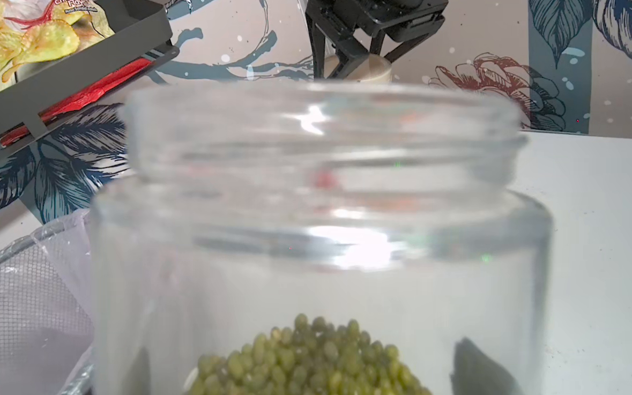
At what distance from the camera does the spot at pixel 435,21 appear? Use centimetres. 32.1
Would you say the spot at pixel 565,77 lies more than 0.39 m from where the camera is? Yes.
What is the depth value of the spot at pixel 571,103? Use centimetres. 64.0
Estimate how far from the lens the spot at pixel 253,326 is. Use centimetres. 7.7
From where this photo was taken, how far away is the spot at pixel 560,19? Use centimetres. 57.0
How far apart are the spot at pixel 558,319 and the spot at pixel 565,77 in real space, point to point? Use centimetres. 41.2
